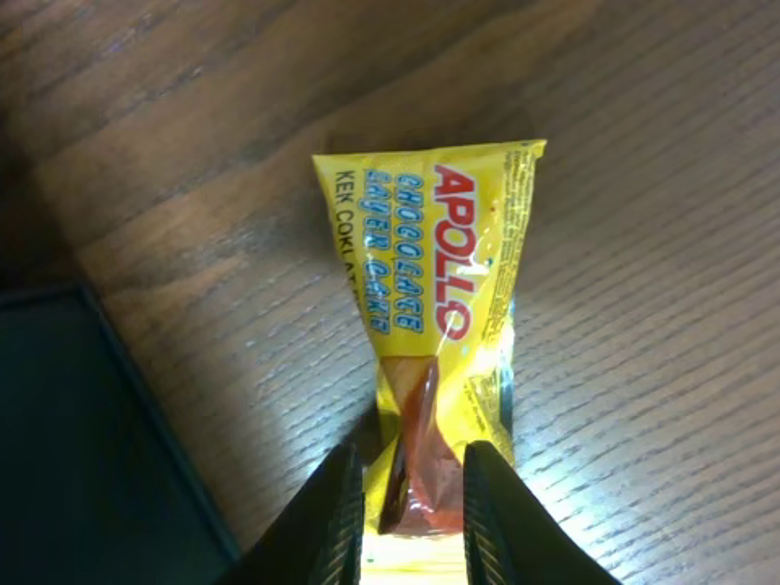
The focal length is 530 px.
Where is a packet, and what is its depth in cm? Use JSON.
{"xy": [428, 205], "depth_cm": 10.9}
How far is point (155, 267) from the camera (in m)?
0.146
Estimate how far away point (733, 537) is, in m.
0.146
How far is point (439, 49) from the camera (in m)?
0.132
